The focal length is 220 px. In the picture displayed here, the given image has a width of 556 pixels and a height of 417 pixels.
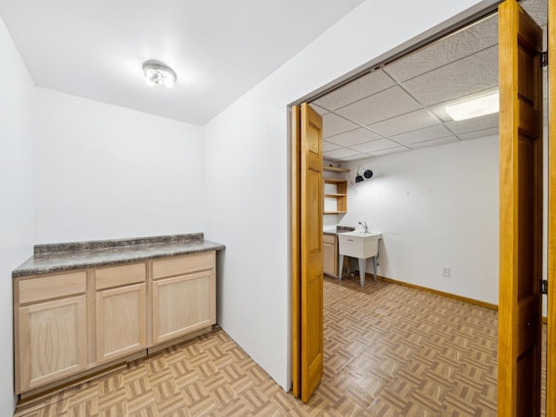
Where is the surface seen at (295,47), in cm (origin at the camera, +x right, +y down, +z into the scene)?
(11, -109, 150)

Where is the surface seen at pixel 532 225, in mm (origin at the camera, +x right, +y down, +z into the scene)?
(977, 66, 887)

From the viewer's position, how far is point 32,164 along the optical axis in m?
1.80

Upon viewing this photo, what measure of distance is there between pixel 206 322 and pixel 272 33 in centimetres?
256

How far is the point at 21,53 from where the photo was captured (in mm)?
1477

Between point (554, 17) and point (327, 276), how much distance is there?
4.12 m

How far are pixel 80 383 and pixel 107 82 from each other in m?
2.42

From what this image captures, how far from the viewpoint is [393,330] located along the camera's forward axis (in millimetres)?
2494

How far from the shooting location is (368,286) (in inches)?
152

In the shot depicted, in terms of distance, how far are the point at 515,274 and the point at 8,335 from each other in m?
2.60

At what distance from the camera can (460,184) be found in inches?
130

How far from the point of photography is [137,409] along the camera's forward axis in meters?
1.45

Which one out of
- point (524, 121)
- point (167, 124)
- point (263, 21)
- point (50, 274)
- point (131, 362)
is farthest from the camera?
point (167, 124)

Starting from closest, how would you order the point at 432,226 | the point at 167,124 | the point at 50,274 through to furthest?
the point at 50,274
the point at 167,124
the point at 432,226

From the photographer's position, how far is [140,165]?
2420 millimetres

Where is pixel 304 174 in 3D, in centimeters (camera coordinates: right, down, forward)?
(18, -24, 155)

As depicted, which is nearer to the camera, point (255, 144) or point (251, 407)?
point (251, 407)

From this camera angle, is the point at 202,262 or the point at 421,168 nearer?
the point at 202,262

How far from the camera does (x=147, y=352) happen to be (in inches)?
78.5

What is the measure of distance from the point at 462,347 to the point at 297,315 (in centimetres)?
184

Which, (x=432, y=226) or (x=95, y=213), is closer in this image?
(x=95, y=213)

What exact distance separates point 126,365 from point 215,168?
2024mm

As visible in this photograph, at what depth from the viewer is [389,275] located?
13.3ft
